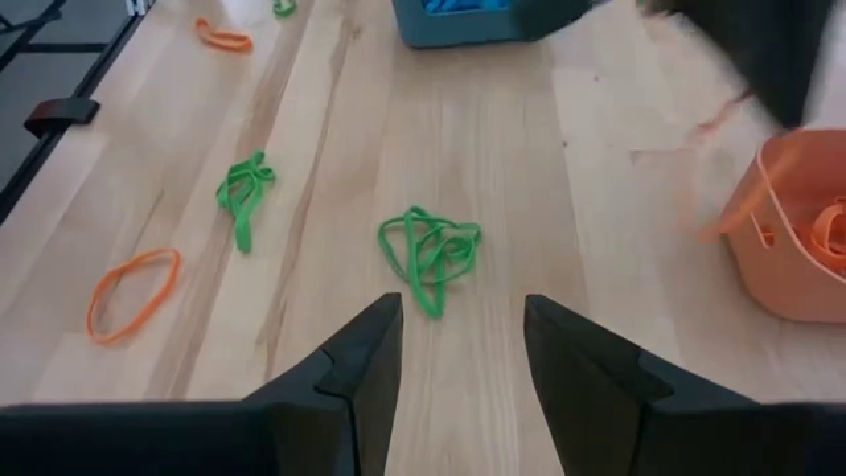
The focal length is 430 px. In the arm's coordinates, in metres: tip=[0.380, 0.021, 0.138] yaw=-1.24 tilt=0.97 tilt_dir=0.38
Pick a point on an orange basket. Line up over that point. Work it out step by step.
Orange basket: at (797, 288)
Going straight down, the gripper lands at: (467, 428)
Error right in the picture ≈ 0.173 m
Error up in the picture ≈ 0.056 m
Picture right, in the arm's axes = (cos(yaw), sin(yaw)) = (cos(-1.24), sin(-1.24)) = (0.325, -0.946)
Picture up, in the arm's axes = (-sin(yaw), cos(yaw)) = (0.946, 0.325)
Move = error right × picture right + error up × picture up = 0.173 × (0.325, -0.946) + 0.056 × (0.946, 0.325) = (0.109, -0.145) m
Goal = tip + move = (0.380, 0.021) + (0.109, -0.145) = (0.489, -0.124) m
Length of the move = √(0.109² + (-0.145)²) = 0.181 m
Lined up before moving (within 0.02 m)? 0.181 ≥ 0.02, so no
